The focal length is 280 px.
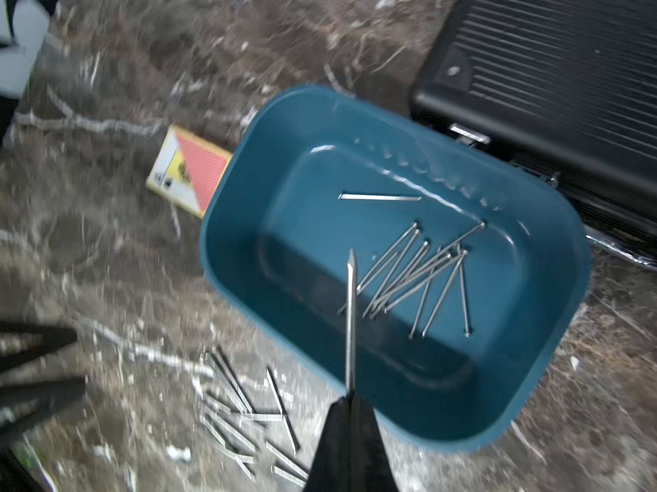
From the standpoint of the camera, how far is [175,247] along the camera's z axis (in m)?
0.32

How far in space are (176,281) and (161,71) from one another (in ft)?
0.80

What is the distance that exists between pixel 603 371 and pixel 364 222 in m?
0.20

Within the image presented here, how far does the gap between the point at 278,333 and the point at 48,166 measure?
17.09 inches

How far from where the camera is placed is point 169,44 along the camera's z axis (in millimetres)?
357

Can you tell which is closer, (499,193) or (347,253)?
(499,193)

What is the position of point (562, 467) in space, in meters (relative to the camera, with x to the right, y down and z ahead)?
(0.167, 0.147, 0.183)

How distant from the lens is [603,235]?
0.18 metres

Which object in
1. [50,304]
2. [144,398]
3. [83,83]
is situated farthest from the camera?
[83,83]

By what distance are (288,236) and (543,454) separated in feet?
0.85

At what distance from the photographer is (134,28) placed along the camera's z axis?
38.1cm

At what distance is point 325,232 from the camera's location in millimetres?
259

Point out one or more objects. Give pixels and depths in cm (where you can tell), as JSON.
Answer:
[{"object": "single nail", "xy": [350, 319]}, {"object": "case", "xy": [596, 107], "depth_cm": 15.1}]

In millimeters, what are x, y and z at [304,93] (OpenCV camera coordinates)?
(-17, -107, 211)

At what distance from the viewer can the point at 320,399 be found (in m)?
0.25

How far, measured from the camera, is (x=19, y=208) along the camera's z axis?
16.25 inches

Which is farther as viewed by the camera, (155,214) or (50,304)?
(50,304)

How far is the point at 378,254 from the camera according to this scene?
9.48 inches
